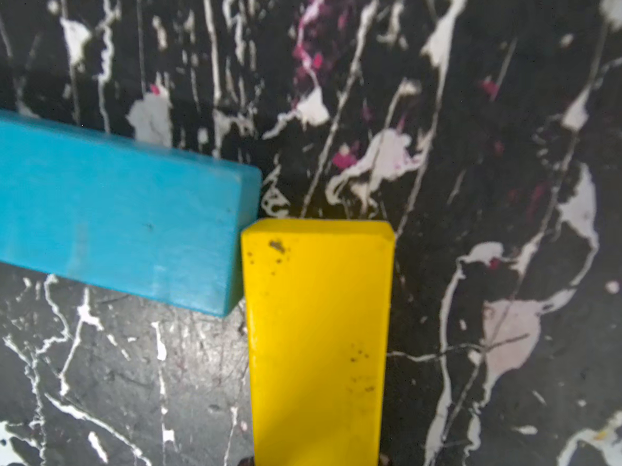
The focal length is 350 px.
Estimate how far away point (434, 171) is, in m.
0.076
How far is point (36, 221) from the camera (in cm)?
7.5
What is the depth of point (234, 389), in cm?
9.9
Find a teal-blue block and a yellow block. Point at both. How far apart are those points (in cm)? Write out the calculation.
Teal-blue block: pixel (46, 195), depth ~ 7.3 cm
Yellow block: pixel (317, 364), depth ~ 7.5 cm
Gap in the image plane ~ 6.5 cm
Depth gap = 7.5 - 7.3 = 0.2 cm
Total distance = sqrt(gap in the image plane**2 + depth gap**2) = sqrt(6.5**2 + 0.2**2) = 6.5 cm
